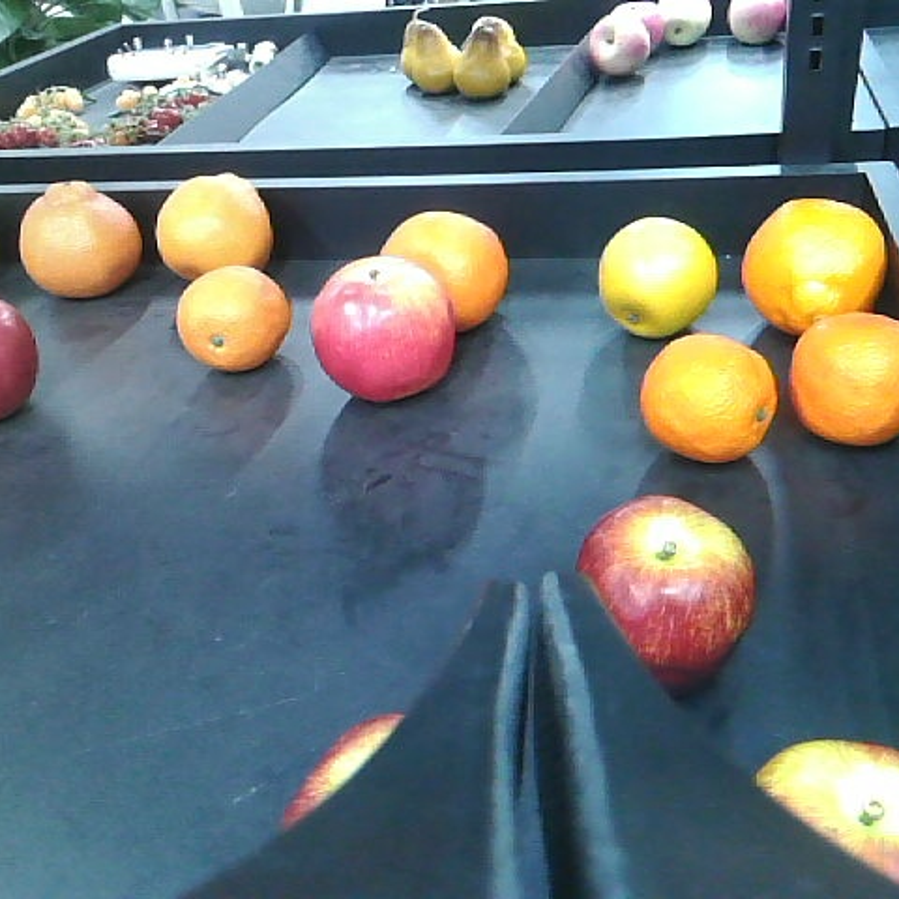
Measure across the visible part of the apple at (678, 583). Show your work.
True span: about 7.2 cm
Opposite edges: (626, 504), (726, 655)
Span in the image = sqrt((726 - 626)^2 + (655 - 504)^2) = 181 px
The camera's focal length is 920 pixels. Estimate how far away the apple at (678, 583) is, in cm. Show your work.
Distance from the camera = focal length * true span / span in the image = 920 * 7.2 / 181 = 36.6 cm
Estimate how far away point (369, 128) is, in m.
1.190
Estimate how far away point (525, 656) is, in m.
0.097
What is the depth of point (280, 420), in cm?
62.0
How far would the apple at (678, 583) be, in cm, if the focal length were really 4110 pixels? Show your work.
Distance from the camera = focal length * true span / span in the image = 4110 * 7.2 / 181 = 163.5 cm
